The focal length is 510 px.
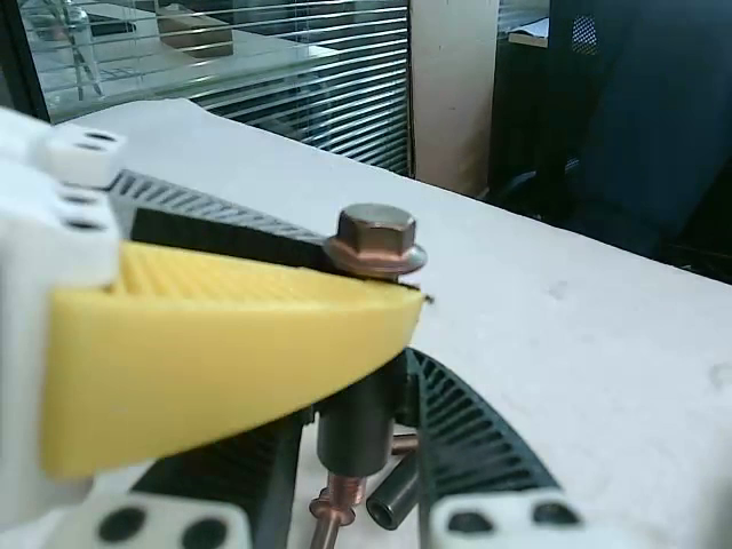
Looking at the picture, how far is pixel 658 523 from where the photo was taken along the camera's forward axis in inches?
9.54

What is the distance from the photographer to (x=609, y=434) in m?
0.284

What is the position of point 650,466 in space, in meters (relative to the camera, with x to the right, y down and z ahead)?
(0.142, 0.099, 0.268)

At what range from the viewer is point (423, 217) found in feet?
1.579

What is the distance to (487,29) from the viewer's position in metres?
1.476

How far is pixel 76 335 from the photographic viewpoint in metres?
0.058

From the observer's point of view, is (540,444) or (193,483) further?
(540,444)

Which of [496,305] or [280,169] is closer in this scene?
[496,305]

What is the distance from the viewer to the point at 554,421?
289mm

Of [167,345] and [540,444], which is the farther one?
[540,444]

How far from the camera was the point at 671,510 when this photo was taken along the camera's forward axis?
0.248 meters

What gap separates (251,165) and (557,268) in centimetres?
34.2

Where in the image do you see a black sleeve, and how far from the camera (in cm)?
(358, 432), 12.4 cm

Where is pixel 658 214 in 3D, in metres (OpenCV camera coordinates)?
(0.350, -0.075, 0.644)

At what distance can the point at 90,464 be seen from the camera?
0.063 meters

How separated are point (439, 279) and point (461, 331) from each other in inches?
2.39

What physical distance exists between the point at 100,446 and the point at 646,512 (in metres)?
0.261
